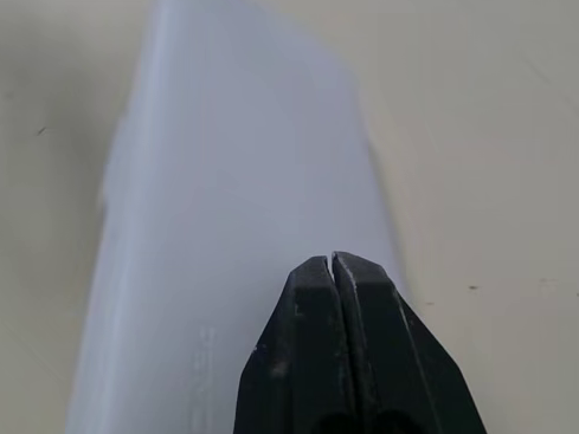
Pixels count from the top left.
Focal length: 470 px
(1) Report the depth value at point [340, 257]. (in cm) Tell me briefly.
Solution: Point [340, 257] lies at roughly 8.6 centimetres from the camera.
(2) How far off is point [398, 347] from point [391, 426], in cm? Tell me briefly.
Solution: The segment joining point [391, 426] and point [398, 347] has a length of 1.1 centimetres.
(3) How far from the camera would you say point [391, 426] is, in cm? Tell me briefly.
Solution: Point [391, 426] sits 5.8 centimetres from the camera.
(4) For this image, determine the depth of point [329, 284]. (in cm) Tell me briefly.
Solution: Point [329, 284] sits 7.7 centimetres from the camera.
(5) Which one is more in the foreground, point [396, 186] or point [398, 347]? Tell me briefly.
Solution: From the camera's viewpoint, the closer of point [396, 186] and point [398, 347] is point [398, 347].
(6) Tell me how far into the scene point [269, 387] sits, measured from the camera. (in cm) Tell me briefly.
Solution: Measured from the camera, point [269, 387] is 6.2 centimetres away.
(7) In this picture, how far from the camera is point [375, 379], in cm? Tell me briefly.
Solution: Point [375, 379] has a depth from the camera of 6.0 centimetres.
